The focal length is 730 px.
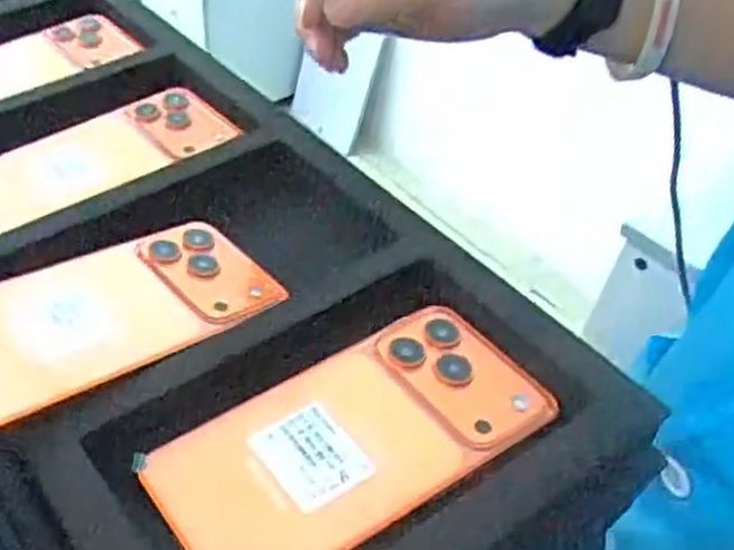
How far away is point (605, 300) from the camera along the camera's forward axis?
131.0 centimetres

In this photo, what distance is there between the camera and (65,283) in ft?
1.033

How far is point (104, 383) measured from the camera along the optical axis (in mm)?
277

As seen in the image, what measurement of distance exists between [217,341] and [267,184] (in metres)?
0.115

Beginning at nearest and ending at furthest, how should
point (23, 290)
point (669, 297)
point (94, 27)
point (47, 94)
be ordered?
point (23, 290) → point (47, 94) → point (94, 27) → point (669, 297)

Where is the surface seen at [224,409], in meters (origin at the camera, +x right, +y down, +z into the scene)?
(-0.059, 0.056, 0.296)

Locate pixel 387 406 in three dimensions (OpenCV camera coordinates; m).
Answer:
(0.008, 0.056, 0.309)

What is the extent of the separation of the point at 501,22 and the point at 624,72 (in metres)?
0.084

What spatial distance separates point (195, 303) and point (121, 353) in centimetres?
4.7

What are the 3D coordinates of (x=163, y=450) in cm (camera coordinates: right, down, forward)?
(-8.1, 7.0, 27.7)

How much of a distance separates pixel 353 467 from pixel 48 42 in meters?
0.373

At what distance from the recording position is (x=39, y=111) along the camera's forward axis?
16.95 inches

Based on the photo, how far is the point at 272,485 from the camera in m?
0.273

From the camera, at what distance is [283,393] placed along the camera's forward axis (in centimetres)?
30.5

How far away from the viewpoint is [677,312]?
51.30 inches

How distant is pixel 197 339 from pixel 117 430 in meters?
0.055

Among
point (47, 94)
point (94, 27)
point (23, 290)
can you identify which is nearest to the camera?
point (23, 290)

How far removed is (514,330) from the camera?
348 mm

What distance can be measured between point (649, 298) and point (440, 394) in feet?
3.500

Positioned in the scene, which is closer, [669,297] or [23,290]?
[23,290]

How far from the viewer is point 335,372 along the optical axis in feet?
1.043

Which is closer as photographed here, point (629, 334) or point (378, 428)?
point (378, 428)

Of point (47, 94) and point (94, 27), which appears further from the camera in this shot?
point (94, 27)
